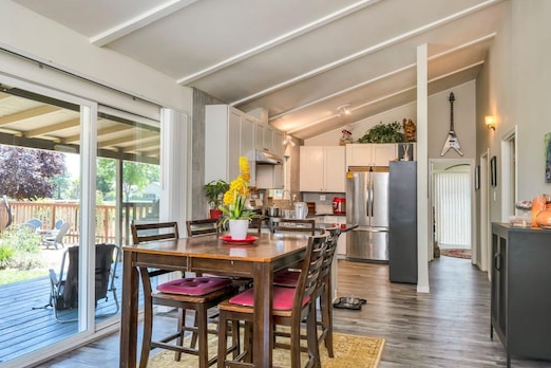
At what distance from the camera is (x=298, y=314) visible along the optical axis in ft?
7.14

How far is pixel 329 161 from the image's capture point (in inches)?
322

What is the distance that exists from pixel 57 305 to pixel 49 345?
33cm

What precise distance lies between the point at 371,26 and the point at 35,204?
357 centimetres

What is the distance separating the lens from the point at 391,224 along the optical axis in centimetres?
575

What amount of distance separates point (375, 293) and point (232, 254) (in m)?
3.32

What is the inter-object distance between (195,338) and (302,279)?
1413mm

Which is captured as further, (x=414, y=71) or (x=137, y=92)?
(x=414, y=71)

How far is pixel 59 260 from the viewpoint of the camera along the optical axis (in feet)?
10.8

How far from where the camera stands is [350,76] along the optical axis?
5.72 m

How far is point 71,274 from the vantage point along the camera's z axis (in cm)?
338

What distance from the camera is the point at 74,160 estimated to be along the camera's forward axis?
3.36 metres

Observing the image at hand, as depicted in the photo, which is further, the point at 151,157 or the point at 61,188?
the point at 151,157

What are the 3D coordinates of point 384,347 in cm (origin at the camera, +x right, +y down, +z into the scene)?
(88, 131, 320)

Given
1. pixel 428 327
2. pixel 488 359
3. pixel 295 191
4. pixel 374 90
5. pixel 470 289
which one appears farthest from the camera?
pixel 295 191

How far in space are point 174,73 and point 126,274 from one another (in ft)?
8.02

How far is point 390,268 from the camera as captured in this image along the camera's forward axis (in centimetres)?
573

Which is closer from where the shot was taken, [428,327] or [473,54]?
[428,327]

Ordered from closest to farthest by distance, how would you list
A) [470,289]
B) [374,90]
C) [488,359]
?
[488,359] → [470,289] → [374,90]

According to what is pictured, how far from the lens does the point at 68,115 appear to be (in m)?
3.30

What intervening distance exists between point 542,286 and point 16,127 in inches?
150

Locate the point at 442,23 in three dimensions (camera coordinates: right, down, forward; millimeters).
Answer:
(1967, -1877, 4684)

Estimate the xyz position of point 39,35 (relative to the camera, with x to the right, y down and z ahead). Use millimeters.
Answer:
(-1616, -1018, 2858)
